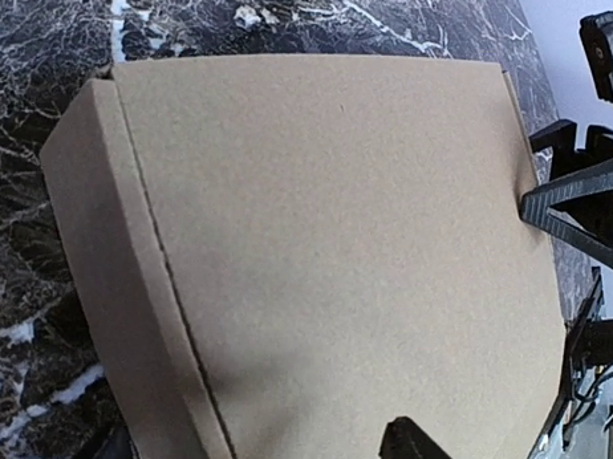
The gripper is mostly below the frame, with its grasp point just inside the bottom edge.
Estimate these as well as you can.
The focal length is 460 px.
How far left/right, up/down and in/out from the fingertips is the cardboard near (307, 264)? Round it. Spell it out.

right by one centimetre; up by two centimetres; forward by four centimetres

